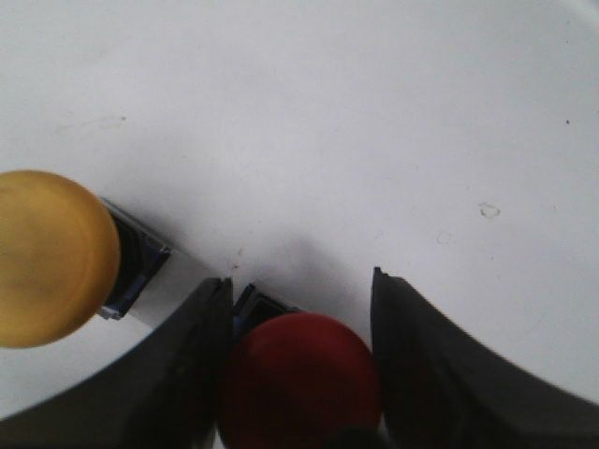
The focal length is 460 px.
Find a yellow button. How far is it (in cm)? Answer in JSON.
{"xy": [59, 238], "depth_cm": 9.8}
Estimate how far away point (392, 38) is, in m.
0.198
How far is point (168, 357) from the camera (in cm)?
8.0
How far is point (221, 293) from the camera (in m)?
0.111
